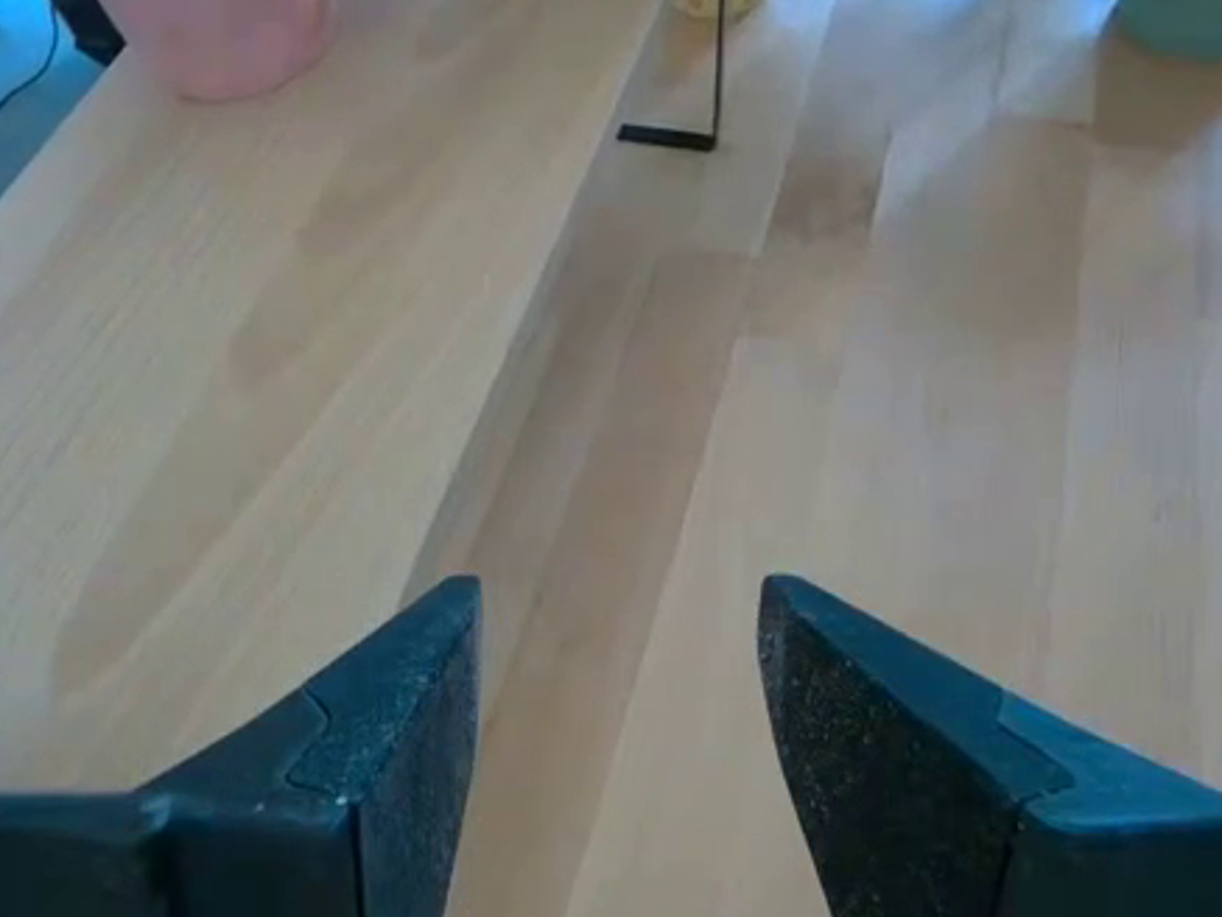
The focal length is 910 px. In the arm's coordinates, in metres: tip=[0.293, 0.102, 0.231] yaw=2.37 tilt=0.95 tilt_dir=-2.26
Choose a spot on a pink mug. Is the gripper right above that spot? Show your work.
Pink mug: pixel (219, 4)
Where the gripper would land: (658, 902)
Error right in the picture ≈ -0.114 m
Error up in the picture ≈ 0.229 m
Picture right, in the arm's axes = (cos(yaw), sin(yaw)) = (cos(2.37), sin(2.37)) = (-0.717, 0.697)
Picture up, in the arm's axes = (-sin(yaw), cos(yaw)) = (-0.697, -0.717)
Move = error right · picture right + error up · picture up = -0.114 · (-0.717, 0.697) + 0.229 · (-0.697, -0.717) = (-0.078, -0.244) m
Goal = tip + move = (0.293, 0.102) + (-0.078, -0.244) = (0.215, -0.142) m
Distance to move = √((-0.078)² + (-0.244)²) = 0.256 m
Lined up (within 0.02 m)? 0.256 ≥ 0.02, so no
